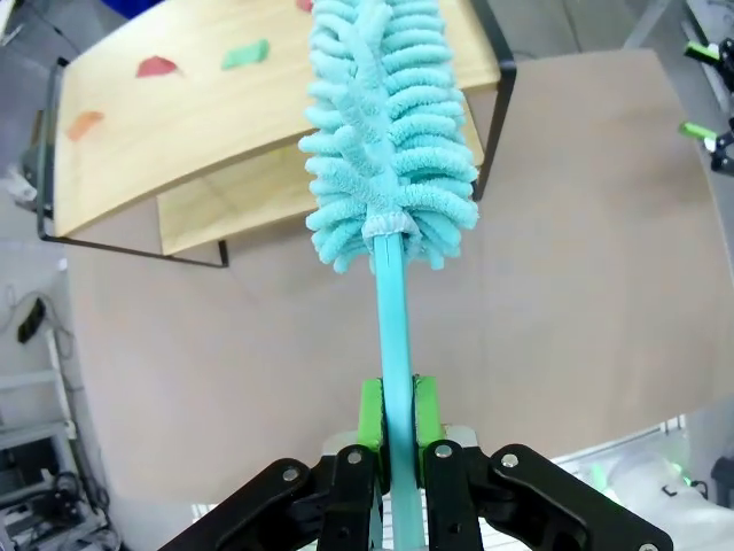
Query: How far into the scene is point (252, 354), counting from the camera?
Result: Roughly 0.624 metres.
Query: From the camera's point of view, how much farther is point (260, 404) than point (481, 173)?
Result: Roughly 0.164 metres.
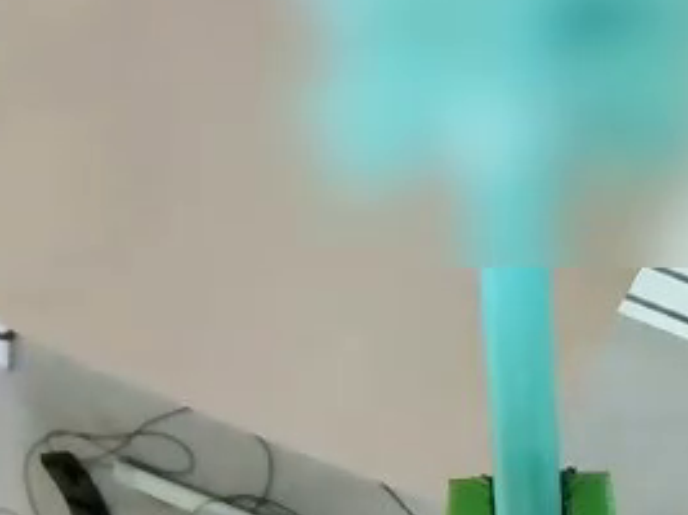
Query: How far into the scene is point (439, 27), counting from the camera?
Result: Roughly 0.112 metres.
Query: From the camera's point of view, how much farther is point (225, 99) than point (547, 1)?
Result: Roughly 0.331 metres.
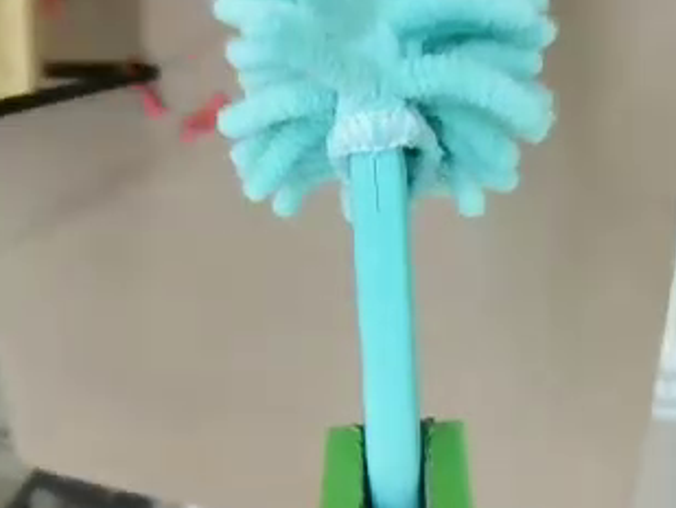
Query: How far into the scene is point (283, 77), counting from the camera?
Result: Roughly 0.145 metres.
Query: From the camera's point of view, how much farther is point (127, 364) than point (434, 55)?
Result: Roughly 0.550 metres.
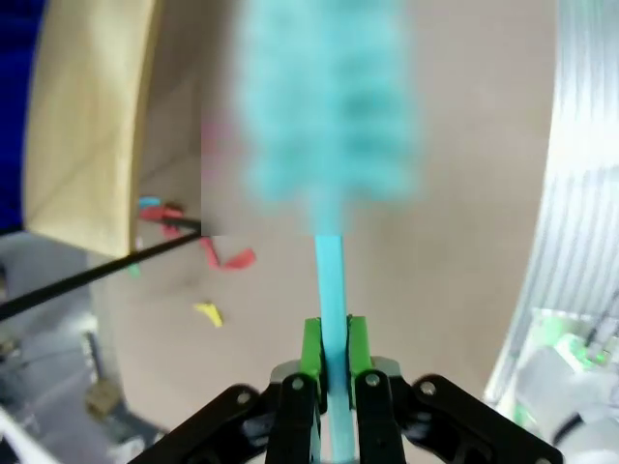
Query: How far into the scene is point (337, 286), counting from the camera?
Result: Roughly 0.130 metres.
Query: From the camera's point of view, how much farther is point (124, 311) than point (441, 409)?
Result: Roughly 0.429 metres.
